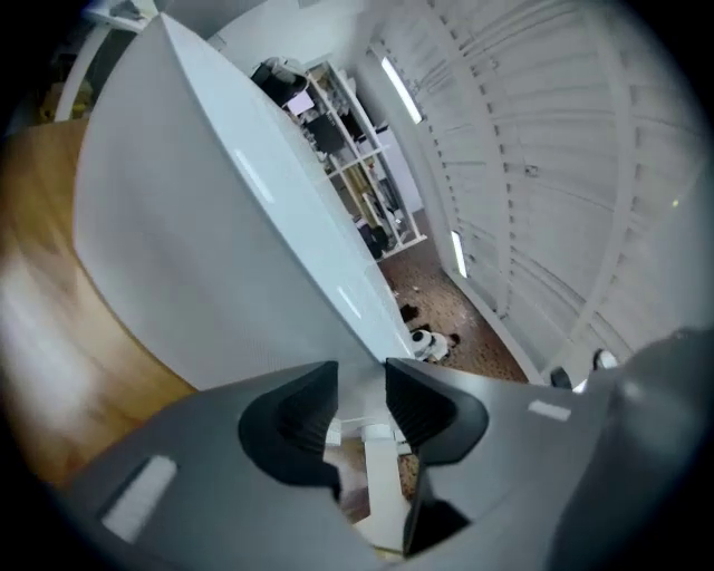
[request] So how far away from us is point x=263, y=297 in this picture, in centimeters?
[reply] 7.0 cm
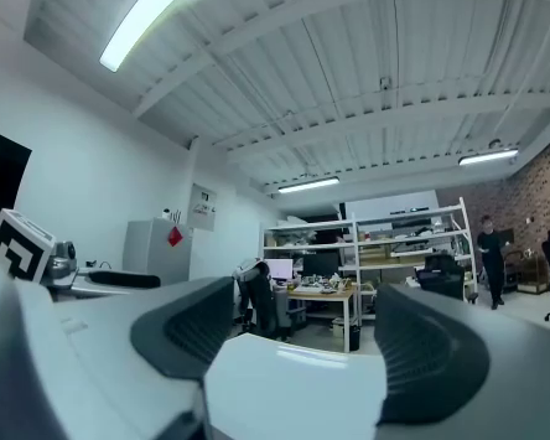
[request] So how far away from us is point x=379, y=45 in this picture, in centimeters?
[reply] 129.8 cm
